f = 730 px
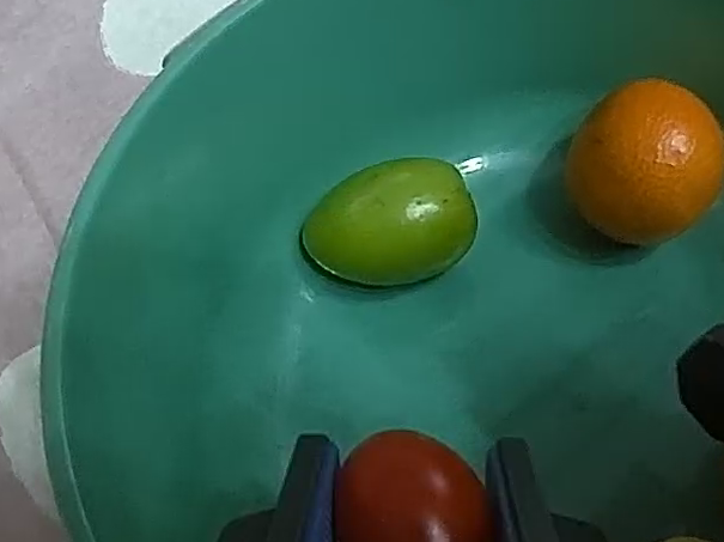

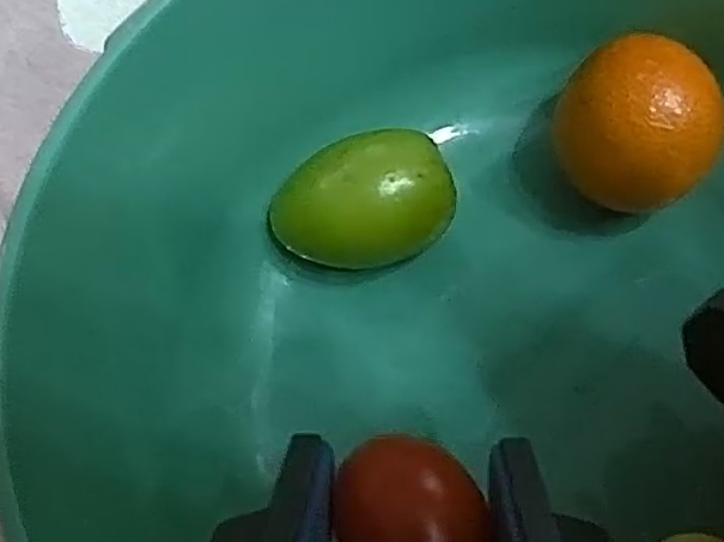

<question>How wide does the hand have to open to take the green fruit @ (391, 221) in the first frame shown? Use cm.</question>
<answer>3.3cm</answer>
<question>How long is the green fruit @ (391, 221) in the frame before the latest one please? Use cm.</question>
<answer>4.7cm</answer>
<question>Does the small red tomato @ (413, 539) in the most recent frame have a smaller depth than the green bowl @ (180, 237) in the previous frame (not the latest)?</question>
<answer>Yes</answer>
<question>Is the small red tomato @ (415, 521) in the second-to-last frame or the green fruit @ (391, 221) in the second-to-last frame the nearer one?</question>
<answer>The small red tomato</answer>
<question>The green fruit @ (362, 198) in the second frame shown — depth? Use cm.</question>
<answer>17.0cm</answer>
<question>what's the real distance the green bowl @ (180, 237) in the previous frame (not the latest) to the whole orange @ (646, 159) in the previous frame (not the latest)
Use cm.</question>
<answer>11.3cm</answer>
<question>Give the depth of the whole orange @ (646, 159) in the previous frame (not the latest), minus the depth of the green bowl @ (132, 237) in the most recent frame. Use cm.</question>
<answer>3.7cm</answer>
